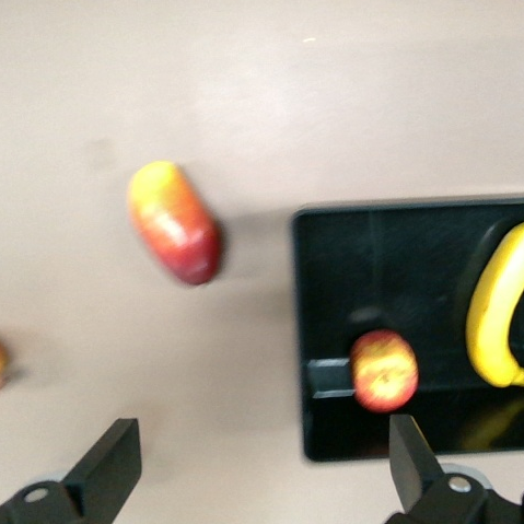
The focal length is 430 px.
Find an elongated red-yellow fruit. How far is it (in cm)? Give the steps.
Pixel: (173, 220)
Opposite edges: (139, 171), (211, 278)
Size in pixels = sqrt((211 - 139)^2 + (278 - 171)^2) = 129 px
Real size: about 11.8 cm
Distance = focal length * real size / size in pixels = 430 * 11.8 / 129 = 39.3 cm
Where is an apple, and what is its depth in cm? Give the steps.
Pixel: (382, 359)
Opposite edges: (353, 375), (417, 365)
Size in pixels = sqrt((417 - 353)^2 + (375 - 365)^2) = 65 px
Real size: about 6.5 cm
Distance = focal length * real size / size in pixels = 430 * 6.5 / 65 = 43.0 cm
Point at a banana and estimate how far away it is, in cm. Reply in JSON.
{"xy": [503, 280], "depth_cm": 42.9}
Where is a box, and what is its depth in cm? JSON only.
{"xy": [392, 266], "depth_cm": 44.8}
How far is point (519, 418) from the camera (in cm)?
44.2
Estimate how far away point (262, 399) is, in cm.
48.9
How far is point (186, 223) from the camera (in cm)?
38.2
